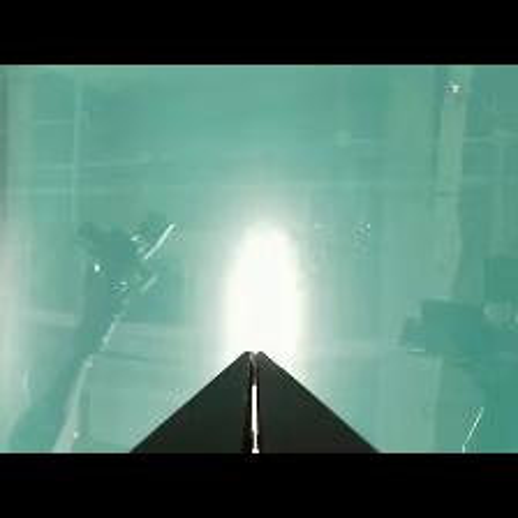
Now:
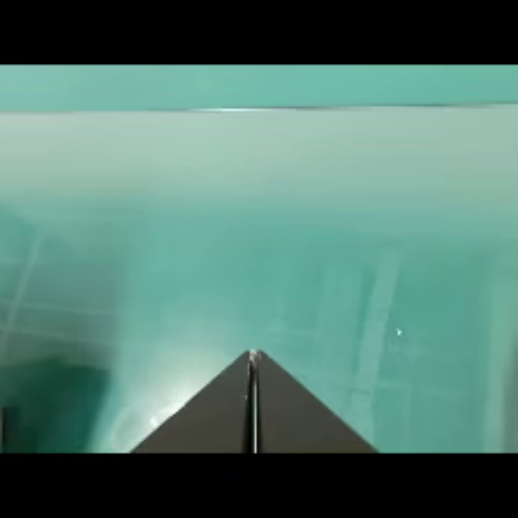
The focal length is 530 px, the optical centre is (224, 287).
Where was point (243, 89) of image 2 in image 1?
out of view
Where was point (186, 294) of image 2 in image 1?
[139, 107]
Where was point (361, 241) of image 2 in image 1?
out of view
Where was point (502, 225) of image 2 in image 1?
out of view
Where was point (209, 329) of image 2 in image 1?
[177, 149]
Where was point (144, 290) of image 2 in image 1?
[87, 113]
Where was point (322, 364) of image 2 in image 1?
[336, 166]
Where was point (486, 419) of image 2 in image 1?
out of view
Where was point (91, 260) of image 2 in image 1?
[17, 87]
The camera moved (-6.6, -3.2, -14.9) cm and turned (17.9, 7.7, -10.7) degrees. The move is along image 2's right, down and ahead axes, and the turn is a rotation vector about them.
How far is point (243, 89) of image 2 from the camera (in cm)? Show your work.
Match in image 1: out of view, so can't triangulate
Depth: about 62.5 cm
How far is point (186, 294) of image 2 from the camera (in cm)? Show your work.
Match in image 1: (139, 107)
Lens distortion: small
Corrected for the turn = (139, 107) rotated by (-17.9, -7.7, 10.7) degrees = (90, 257)
Disparity in x = 90 - 186 = -96 px
Pixels from centre = 90 - 224 = -134 px
Depth = (focal length * move right - pixels from centre * move ahead) / disparity = (530 * (-6.6) - (-134) * (-14.9)) / (-96) = (-3498 - 1996.6) / (-96) = -5494.6 / (-96) = 57.2 cm
